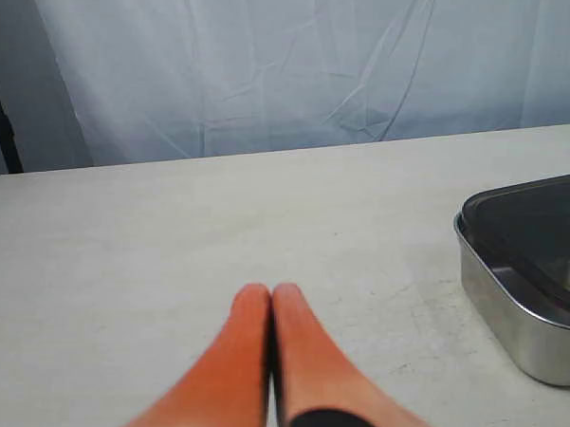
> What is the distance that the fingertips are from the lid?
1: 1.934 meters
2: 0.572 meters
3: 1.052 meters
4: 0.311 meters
4
